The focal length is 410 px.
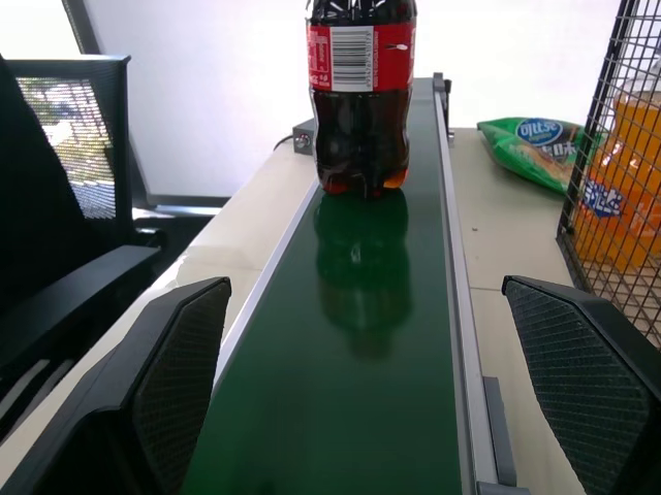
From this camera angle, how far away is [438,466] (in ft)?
0.366

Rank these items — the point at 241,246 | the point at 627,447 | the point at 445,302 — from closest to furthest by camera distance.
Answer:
the point at 627,447
the point at 445,302
the point at 241,246

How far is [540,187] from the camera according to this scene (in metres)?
0.426

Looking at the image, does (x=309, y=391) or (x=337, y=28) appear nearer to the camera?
(x=309, y=391)

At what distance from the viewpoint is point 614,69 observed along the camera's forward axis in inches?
10.31

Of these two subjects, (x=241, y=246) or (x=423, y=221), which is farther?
(x=241, y=246)

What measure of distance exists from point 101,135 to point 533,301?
2.555 feet

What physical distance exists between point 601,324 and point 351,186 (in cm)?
19.8

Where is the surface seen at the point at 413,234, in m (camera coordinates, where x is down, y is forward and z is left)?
(-0.008, 0.215, -0.044)

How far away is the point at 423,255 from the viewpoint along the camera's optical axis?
0.646ft

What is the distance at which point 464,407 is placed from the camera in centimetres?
12.5

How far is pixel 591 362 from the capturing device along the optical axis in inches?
2.71

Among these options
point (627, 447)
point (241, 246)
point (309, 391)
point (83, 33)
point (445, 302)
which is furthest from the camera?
point (83, 33)

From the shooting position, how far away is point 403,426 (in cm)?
12.2

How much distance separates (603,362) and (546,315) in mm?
18

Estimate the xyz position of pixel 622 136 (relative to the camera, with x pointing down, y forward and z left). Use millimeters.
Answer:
(-72, 258, -187)

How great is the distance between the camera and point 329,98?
233 mm

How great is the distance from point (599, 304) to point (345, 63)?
18.6 centimetres

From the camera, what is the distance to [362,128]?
0.237 meters

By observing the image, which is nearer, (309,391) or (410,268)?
(309,391)

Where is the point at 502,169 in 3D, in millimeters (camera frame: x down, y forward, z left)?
(-92, 465, -197)

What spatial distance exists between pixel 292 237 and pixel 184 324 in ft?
0.476

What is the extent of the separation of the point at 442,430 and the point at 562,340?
5.7cm
